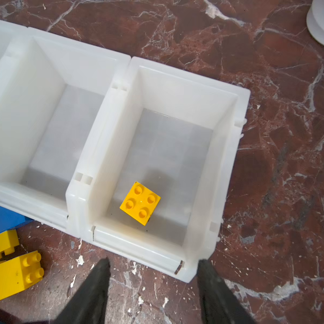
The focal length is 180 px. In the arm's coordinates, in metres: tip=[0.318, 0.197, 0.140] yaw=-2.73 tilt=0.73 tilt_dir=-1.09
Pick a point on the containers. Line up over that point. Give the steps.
Containers: at (95, 134)
Spot straight below the gripper: (154, 241)
Gap right in the image ≈ -0.053 m
Gap up in the image ≈ 0.092 m
Image right, in the arm's axes = (cos(yaw), sin(yaw)) = (cos(-2.73), sin(-2.73)) = (-0.916, -0.400)
Image up, in the arm's axes = (-sin(yaw), cos(yaw)) = (0.400, -0.916)
Move = gap right · image right + gap up · image up = -0.053 · (-0.916, -0.400) + 0.092 · (0.400, -0.916) = (0.085, -0.063) m
New position = tip + move = (0.318, 0.197) + (0.085, -0.063) = (0.403, 0.134) m
Length of the move = √(0.085² + (-0.063)²) = 0.106 m
Already lined up (within 0.02 m)? 0.106 ≥ 0.02, so no
